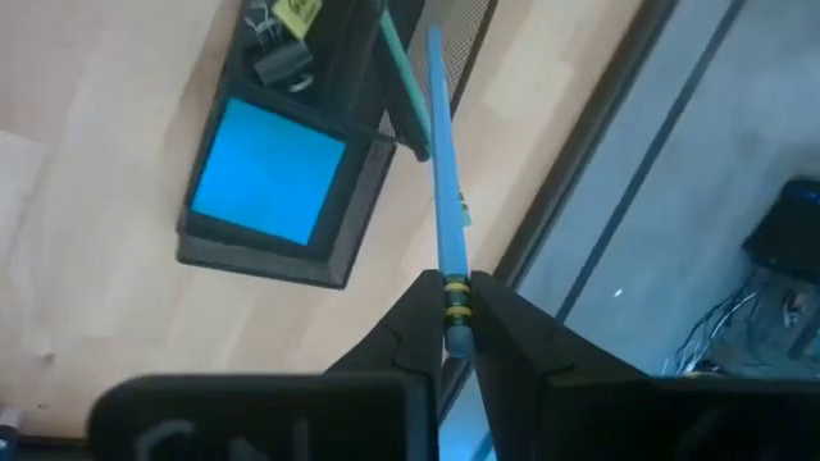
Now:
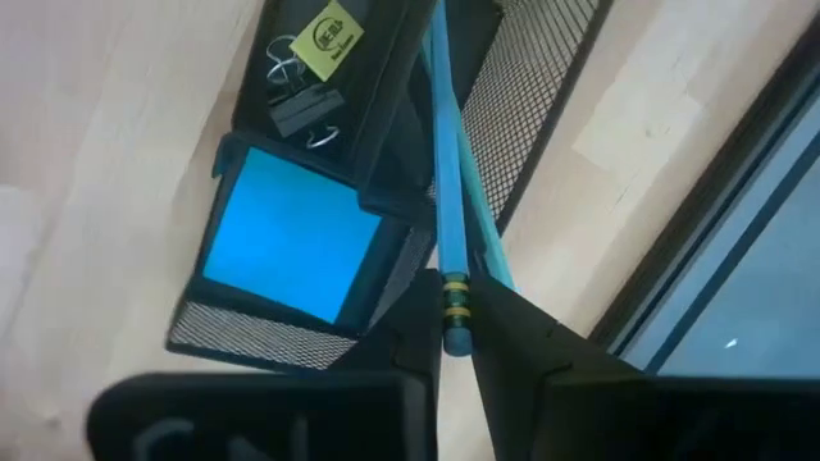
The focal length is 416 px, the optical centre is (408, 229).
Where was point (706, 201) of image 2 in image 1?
[579, 142]
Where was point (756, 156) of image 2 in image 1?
[609, 108]
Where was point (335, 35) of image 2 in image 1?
[303, 3]
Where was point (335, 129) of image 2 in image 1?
[308, 77]
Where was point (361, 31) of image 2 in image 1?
[320, 2]
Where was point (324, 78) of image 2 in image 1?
[300, 37]
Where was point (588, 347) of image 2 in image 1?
on the gripper
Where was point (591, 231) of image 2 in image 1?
[499, 168]
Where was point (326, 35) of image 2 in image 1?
[297, 3]
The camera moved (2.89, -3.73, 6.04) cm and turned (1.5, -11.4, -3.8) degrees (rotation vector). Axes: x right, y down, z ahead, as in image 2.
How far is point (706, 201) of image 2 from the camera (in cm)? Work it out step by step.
In image 1: (579, 142)
Lens distortion: small
Without the rotation = (579, 142) rotated by (-1.5, 11.4, 3.8) degrees = (691, 160)
Parallax in y = 160 - 201 = -41 px
Pixels from centre = 160 - 229 = -69 px
Depth = (focal length * move down - pixels from centre * move ahead) / parallax = (416 * (-3.73) - (-69) * 6.04) / (-41) = (-1551.68 - (-416.76)) / (-41) = -1134.92 / (-41) = 27.7 cm
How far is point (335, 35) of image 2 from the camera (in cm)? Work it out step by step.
In image 1: (303, 3)
Lens distortion: small
Without the rotation = (303, 3) rotated by (-1.5, 11.4, 3.8) degrees = (403, 19)
Parallax in x = 403 - 335 = 68 px
Pixels from centre = 403 - 408 = -5 px
Depth = (focal length * move right - pixels from centre * move ahead) / parallax = (416 * 2.89 - (-5) * 6.04) / 68 = (1202.24 - (-30.2)) / 68 = 1232.44 / 68 = 18.1 cm
